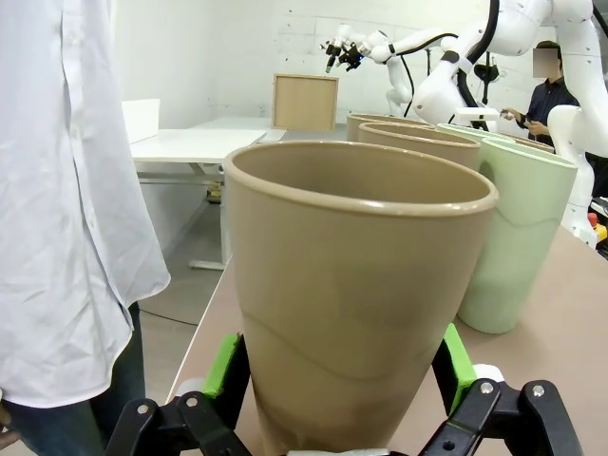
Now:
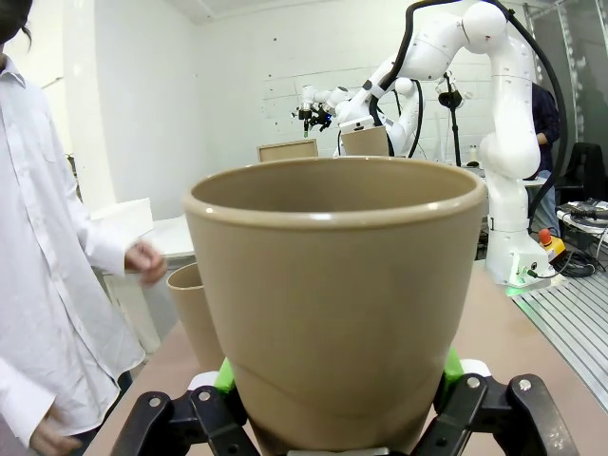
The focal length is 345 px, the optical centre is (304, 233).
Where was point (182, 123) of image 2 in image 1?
[192, 40]
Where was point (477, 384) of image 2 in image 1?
on the gripper
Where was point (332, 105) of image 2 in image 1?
[367, 47]
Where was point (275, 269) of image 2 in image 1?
moved
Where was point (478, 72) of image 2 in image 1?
[501, 57]
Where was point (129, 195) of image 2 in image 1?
[127, 100]
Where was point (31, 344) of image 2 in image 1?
[11, 238]
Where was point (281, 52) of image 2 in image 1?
out of view
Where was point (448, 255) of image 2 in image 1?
on the gripper
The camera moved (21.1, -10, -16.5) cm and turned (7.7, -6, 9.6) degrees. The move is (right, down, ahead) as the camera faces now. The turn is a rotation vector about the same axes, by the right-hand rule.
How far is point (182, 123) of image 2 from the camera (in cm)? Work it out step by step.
In image 1: (192, 40)
Lens distortion: too large to triangulate
Depth ~ 282.4 cm
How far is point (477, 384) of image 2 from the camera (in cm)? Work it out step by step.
In image 1: it moves with the camera, so can't triangulate
Depth ~ 8.6 cm
